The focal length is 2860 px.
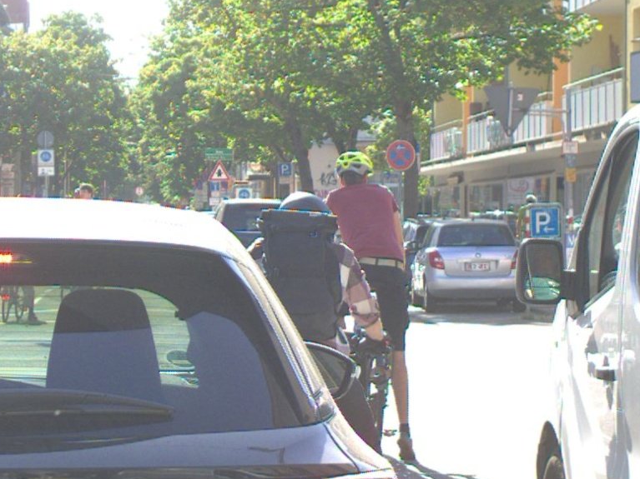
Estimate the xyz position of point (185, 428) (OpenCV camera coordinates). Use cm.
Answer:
(-22, 31, 477)

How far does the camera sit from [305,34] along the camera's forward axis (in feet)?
195

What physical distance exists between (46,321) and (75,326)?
65 millimetres

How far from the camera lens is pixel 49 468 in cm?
467

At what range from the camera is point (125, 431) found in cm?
481

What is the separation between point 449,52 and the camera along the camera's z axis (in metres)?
57.8

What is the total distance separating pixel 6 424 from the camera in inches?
183

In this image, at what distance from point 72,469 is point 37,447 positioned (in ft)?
0.32

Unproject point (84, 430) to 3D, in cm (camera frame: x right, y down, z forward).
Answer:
(-39, 31, 471)

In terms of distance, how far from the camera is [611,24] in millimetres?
59197

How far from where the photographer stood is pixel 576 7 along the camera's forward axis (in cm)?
5732

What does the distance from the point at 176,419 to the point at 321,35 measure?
5541cm

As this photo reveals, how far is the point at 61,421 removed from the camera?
4.74m

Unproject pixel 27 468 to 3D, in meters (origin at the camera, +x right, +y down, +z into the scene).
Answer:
(-0.48, 0.37, 4.67)

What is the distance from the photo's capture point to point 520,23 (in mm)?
54525
